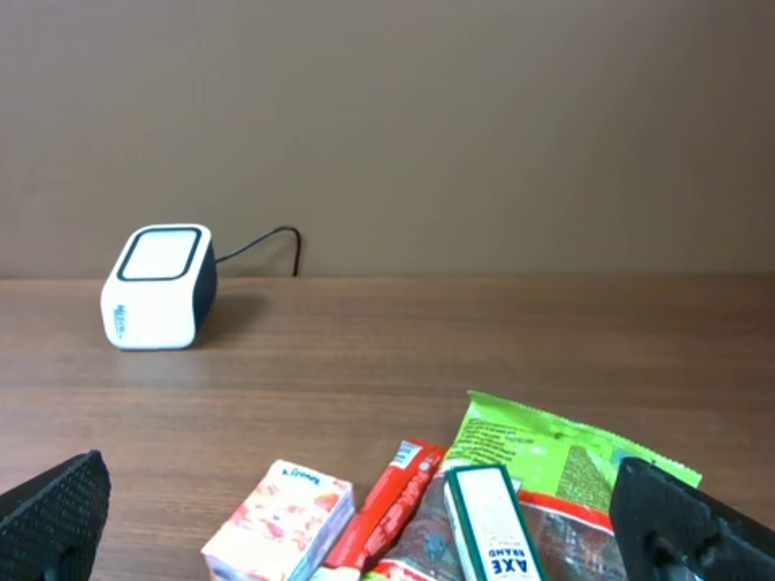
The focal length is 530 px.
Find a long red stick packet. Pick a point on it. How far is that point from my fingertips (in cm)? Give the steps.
Where the fingertips would meet: pixel (358, 481), depth ≈ 9.5 cm
Long red stick packet: pixel (373, 530), depth ≈ 28.2 cm
Forward = object depth − fingertip depth = 28.2 − 9.5 = 18.7 cm
Right of the fingertips ≈ 0.8 cm
Down from the fingertips ≈ 9.6 cm
Total distance = √(forward² + right² + down²) = √(18.7² + 0.8² + 9.6²) = 21.0 cm
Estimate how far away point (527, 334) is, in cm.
49.5
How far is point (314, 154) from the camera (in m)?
0.585
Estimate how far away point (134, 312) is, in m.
0.487
